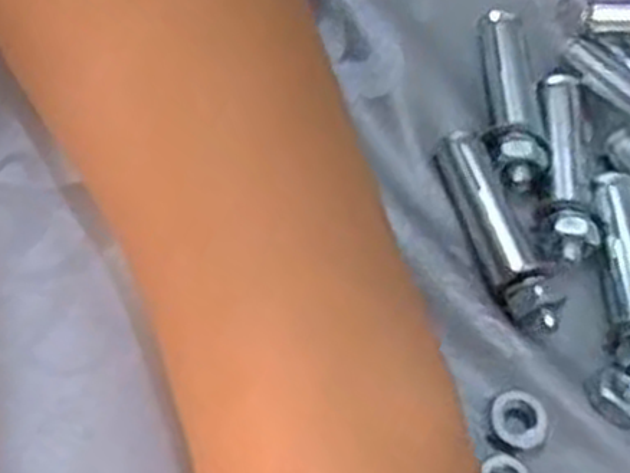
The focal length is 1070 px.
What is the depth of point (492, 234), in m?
0.264
